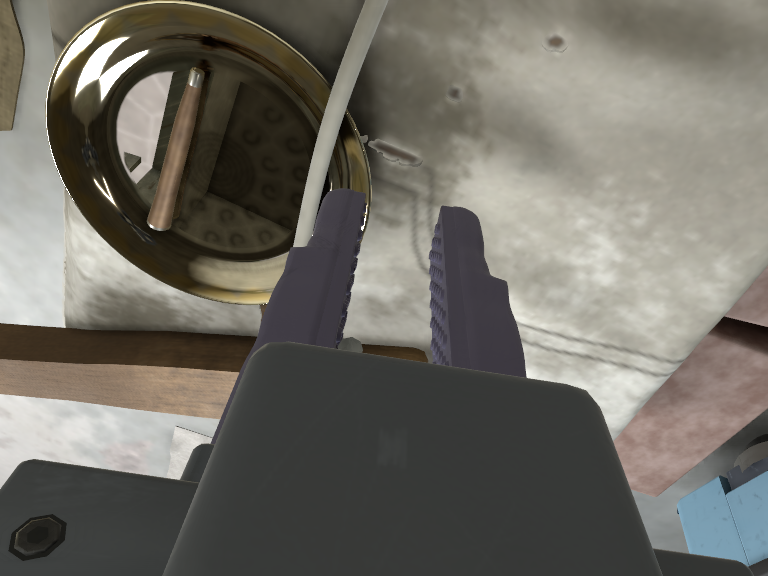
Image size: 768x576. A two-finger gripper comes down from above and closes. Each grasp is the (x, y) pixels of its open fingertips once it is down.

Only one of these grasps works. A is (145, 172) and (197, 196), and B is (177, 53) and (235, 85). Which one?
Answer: A

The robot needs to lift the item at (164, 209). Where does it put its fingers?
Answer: [[149, 137], [210, 164]]

